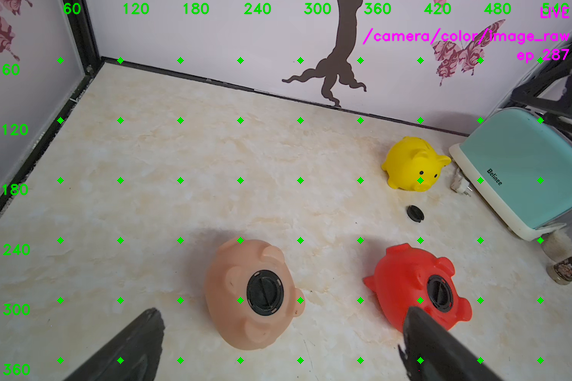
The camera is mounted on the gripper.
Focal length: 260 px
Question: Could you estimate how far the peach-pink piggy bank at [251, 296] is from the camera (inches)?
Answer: approx. 10.8 inches

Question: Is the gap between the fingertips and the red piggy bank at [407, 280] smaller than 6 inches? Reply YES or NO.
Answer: NO

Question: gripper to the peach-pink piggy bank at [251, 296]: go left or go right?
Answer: left

